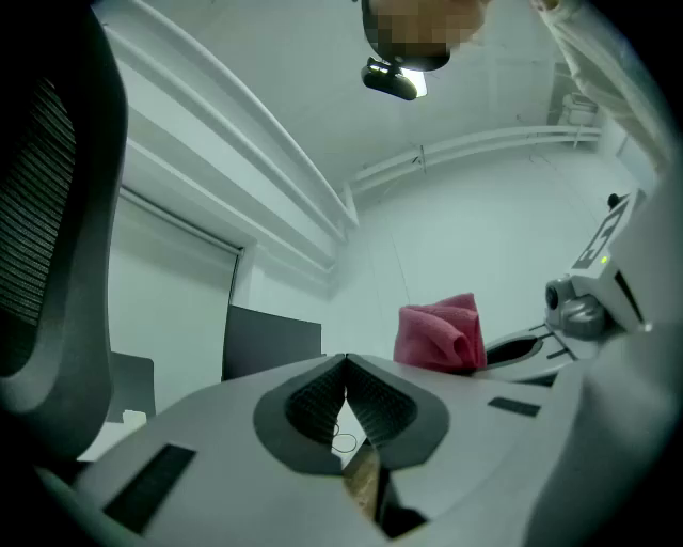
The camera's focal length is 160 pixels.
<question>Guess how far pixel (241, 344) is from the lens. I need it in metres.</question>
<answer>Roughly 0.45 metres.</answer>
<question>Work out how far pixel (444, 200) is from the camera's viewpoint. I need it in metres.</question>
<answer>Roughly 1.39 metres.</answer>
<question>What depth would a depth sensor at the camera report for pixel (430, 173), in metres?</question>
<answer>Roughly 1.55 metres.</answer>
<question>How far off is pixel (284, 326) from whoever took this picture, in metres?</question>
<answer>Roughly 0.65 metres.</answer>
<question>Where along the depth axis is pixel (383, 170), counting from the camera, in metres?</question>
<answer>Roughly 1.65 metres.</answer>
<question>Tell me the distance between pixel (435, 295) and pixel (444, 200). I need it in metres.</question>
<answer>Roughly 0.98 metres.</answer>
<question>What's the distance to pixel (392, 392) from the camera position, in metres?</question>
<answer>Roughly 0.06 metres.</answer>
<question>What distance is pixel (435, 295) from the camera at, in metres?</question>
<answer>Roughly 1.23 metres.</answer>
